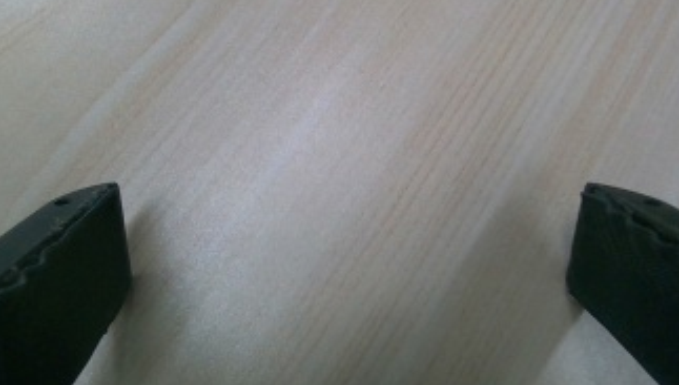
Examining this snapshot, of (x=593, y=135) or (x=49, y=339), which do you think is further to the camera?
(x=593, y=135)

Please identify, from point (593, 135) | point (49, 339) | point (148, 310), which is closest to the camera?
point (49, 339)

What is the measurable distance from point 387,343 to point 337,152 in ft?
0.139

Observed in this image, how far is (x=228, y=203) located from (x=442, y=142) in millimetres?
51

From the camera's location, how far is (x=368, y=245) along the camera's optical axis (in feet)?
0.327

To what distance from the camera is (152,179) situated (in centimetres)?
9.9

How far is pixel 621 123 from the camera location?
11.4 cm

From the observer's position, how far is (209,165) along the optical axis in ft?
0.333

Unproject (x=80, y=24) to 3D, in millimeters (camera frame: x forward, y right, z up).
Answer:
(109, -66, 43)

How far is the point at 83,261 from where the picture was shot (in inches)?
2.68

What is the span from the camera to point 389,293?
97 millimetres

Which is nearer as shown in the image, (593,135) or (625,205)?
(625,205)

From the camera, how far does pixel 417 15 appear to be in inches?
4.64

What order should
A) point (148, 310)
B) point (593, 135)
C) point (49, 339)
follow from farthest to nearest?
point (593, 135) > point (148, 310) > point (49, 339)

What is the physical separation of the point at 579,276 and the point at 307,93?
0.068m

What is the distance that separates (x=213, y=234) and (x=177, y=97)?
0.114ft

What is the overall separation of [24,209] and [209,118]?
45mm

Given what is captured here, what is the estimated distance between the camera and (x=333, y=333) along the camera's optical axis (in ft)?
0.308

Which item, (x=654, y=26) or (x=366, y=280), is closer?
(x=366, y=280)

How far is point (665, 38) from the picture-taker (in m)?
0.122

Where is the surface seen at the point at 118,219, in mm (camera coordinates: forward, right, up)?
(79, -40, -5)

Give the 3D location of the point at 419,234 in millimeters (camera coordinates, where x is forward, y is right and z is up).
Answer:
(102, 17, -9)

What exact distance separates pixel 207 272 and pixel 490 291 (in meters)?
0.060
